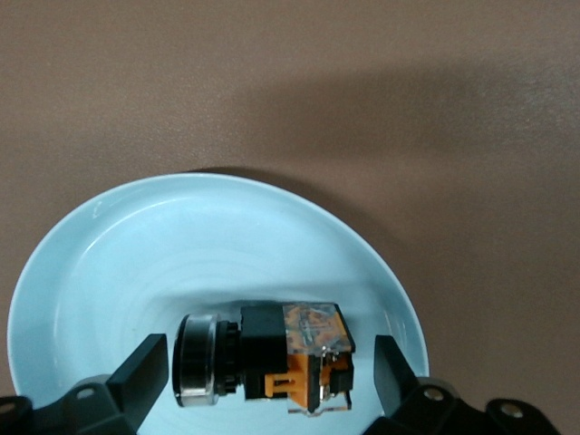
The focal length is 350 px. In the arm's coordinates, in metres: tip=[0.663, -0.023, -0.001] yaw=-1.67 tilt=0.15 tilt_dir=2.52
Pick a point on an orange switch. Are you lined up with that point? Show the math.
Orange switch: pixel (307, 348)
Spot straight below the gripper: (270, 354)
Gap right in the picture ≈ 0.018 m
Gap up in the picture ≈ 0.023 m
Picture right, in the arm's axes = (cos(yaw), sin(yaw)) = (cos(-1.67), sin(-1.67)) = (-0.099, -0.995)
Picture up, in the arm's axes = (-sin(yaw), cos(yaw)) = (0.995, -0.099)
Move = gap right · picture right + gap up · picture up = 0.018 · (-0.099, -0.995) + 0.023 · (0.995, -0.099) = (0.021, -0.020) m
Target = tip + move = (0.663, -0.023) + (0.021, -0.020) = (0.684, -0.043) m
Length of the move = √(0.021² + (-0.020)²) = 0.029 m
Lined up (within 0.02 m)? 0.029 ≥ 0.02, so no
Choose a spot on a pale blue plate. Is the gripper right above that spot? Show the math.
Pale blue plate: pixel (181, 244)
Spot straight below the gripper: (270, 354)
Gap right in the picture ≈ -0.037 m
Gap up in the picture ≈ 0.055 m
Picture right, in the arm's axes = (cos(yaw), sin(yaw)) = (cos(-1.67), sin(-1.67)) = (-0.099, -0.995)
Picture up, in the arm's axes = (-sin(yaw), cos(yaw)) = (0.995, -0.099)
Move = gap right · picture right + gap up · picture up = -0.037 · (-0.099, -0.995) + 0.055 · (0.995, -0.099) = (0.058, 0.031) m
Target = tip + move = (0.663, -0.023) + (0.058, 0.031) = (0.721, 0.008) m
Length of the move = √(0.058² + 0.031²) = 0.066 m
Lined up (within 0.02 m)? 0.066 ≥ 0.02, so no
